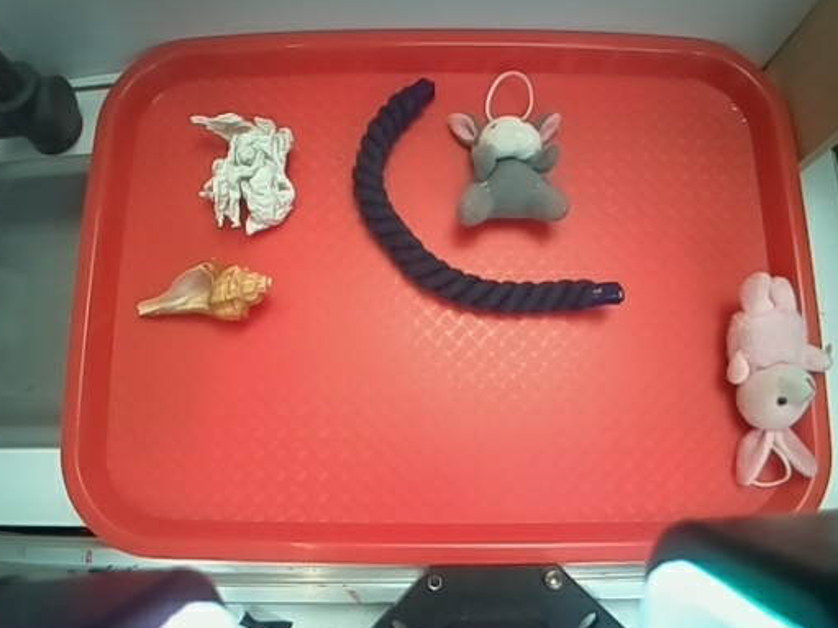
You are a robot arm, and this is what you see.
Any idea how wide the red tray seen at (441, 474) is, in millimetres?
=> approximately 422mm
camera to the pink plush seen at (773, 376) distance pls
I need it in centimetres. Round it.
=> approximately 29cm
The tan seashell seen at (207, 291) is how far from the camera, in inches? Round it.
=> approximately 11in
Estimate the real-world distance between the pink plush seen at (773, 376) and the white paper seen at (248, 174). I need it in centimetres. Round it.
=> approximately 31cm
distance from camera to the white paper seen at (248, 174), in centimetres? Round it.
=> approximately 29cm
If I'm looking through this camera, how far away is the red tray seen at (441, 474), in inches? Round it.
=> approximately 12in
